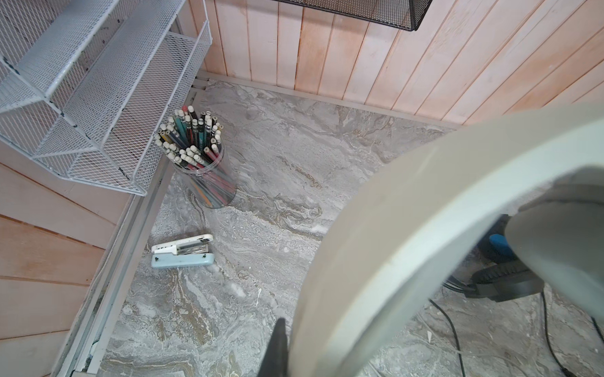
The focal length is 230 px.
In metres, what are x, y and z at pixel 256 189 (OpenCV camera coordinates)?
(-0.100, 0.003, 0.498)

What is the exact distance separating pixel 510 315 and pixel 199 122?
666 mm

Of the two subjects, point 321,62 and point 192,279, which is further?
point 321,62

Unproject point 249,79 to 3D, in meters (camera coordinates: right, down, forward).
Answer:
(-0.146, -0.279, 0.640)

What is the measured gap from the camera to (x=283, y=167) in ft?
1.732

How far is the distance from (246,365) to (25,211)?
1.257 feet

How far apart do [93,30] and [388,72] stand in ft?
1.843

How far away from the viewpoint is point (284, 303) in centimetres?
41.5

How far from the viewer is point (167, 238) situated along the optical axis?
43.4 centimetres

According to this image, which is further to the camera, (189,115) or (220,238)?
(220,238)

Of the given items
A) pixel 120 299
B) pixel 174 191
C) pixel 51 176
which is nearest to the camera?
pixel 51 176

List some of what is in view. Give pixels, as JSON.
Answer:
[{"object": "headband", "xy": [401, 218]}]

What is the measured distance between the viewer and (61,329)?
376 mm

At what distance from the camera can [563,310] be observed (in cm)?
48.0

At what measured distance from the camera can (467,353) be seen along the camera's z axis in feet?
1.387

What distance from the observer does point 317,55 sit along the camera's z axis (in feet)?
1.850

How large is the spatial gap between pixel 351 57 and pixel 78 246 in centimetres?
66.2

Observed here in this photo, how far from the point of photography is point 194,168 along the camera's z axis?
0.334m
